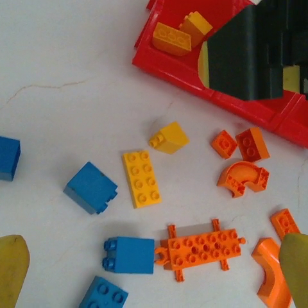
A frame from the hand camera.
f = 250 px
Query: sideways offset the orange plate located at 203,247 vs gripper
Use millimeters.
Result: For the orange plate located at 203,247: 59 mm to the right.
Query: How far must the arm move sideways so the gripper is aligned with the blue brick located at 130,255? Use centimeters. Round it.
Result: Looks like 2 cm to the left.
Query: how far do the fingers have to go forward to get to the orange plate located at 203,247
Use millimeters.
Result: 141 mm ahead.
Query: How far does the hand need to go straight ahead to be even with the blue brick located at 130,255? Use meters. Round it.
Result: That'd be 0.10 m.
